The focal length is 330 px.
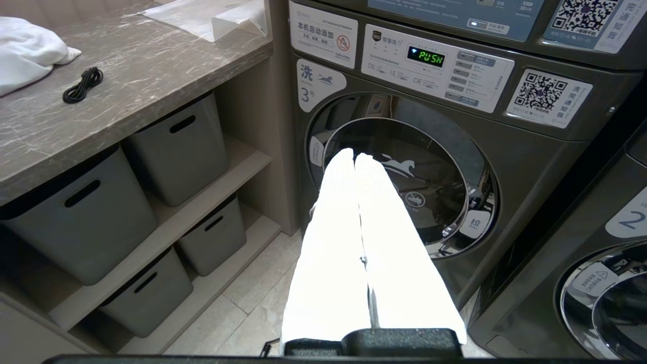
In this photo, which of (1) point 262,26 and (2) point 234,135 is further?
(2) point 234,135

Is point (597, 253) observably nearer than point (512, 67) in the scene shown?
No

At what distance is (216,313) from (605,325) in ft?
3.817

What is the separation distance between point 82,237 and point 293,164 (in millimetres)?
630

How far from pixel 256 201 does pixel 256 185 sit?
4.84 inches

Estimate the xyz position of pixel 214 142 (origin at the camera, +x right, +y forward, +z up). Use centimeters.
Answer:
(-31.6, 97.5, 12.6)

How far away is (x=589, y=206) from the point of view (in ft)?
2.105

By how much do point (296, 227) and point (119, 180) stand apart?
0.808m

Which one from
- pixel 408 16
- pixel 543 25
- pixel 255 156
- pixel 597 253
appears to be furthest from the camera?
pixel 255 156

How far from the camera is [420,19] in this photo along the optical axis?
581mm

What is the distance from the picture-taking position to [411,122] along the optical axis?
74.1 centimetres

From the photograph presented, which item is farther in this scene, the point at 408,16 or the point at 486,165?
the point at 486,165

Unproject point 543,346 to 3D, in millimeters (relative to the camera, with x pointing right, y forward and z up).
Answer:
(639, 946, -464)

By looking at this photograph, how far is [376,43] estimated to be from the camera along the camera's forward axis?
0.658m

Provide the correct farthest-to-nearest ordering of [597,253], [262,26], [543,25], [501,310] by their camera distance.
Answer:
[501,310] → [262,26] → [597,253] → [543,25]

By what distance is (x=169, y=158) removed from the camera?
0.865 metres

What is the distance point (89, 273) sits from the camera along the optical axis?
79.9 cm

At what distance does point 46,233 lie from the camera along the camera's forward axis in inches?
26.22

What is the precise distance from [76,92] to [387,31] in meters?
0.606

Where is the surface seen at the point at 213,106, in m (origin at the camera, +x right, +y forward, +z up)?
(-0.298, 0.909, 0.215)

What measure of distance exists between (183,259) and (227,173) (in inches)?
15.82

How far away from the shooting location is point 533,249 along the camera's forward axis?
793 mm

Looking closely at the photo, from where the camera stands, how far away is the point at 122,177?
751 mm
